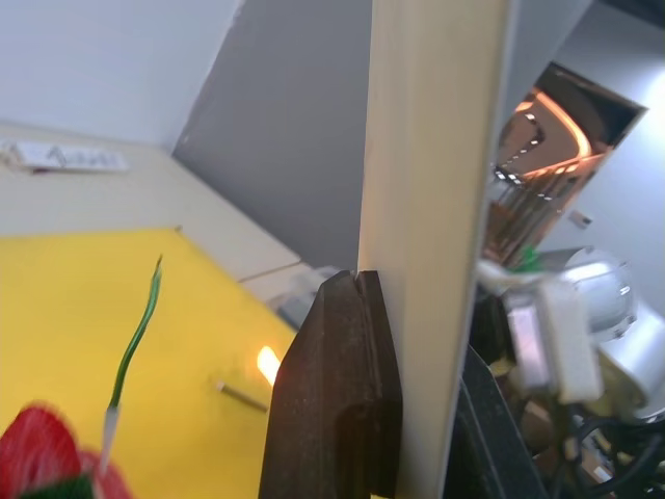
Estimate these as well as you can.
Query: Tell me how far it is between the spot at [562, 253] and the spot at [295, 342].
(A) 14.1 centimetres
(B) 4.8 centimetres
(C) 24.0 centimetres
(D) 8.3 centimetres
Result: (C) 24.0 centimetres
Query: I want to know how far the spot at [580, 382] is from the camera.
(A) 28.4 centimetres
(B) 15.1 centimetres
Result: (B) 15.1 centimetres
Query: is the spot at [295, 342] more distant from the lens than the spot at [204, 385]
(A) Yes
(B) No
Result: (B) No
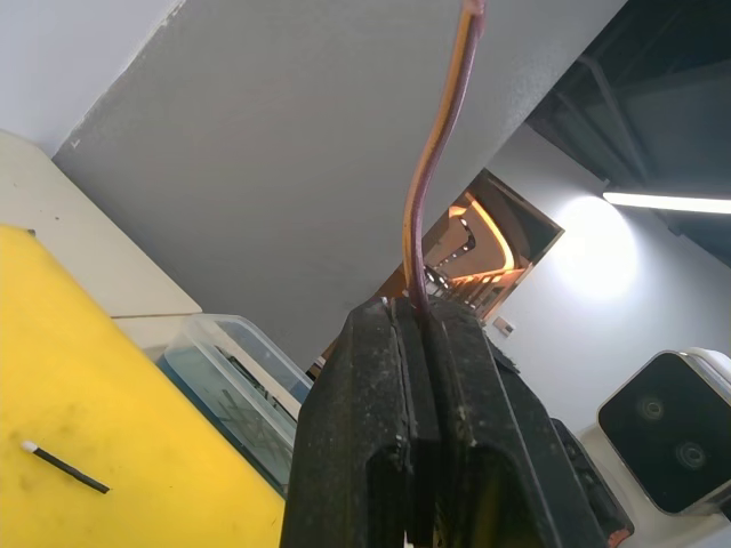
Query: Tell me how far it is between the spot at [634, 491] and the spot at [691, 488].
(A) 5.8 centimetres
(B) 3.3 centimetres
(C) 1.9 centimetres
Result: (C) 1.9 centimetres
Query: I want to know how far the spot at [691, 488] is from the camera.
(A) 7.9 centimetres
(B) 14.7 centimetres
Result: (B) 14.7 centimetres
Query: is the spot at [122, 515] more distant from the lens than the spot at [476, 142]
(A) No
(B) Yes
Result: (A) No
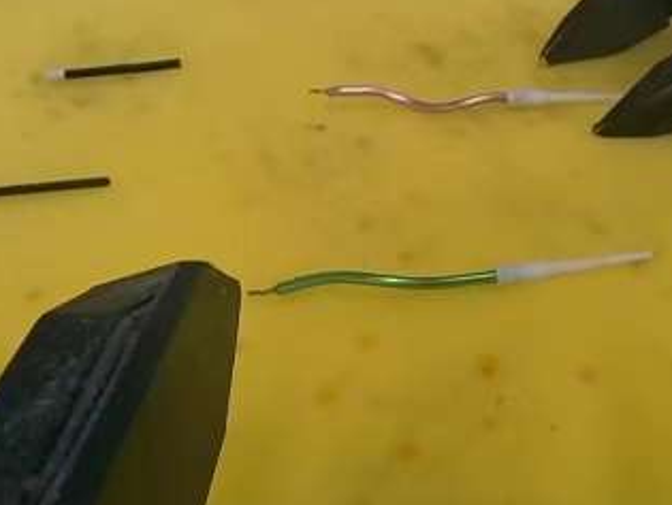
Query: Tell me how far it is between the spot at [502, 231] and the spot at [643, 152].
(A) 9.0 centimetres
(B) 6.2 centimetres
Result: (B) 6.2 centimetres
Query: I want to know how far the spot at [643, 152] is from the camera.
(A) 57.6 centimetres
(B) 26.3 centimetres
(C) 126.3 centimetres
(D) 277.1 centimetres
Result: (B) 26.3 centimetres
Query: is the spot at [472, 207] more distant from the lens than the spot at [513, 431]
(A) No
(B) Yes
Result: (B) Yes
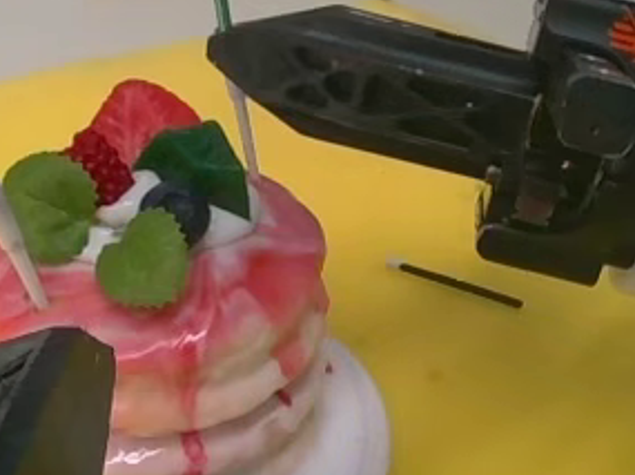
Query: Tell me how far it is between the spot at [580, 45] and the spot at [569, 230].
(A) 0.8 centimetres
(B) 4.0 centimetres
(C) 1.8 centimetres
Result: (B) 4.0 centimetres
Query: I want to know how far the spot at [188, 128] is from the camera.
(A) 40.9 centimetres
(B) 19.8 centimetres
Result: (B) 19.8 centimetres
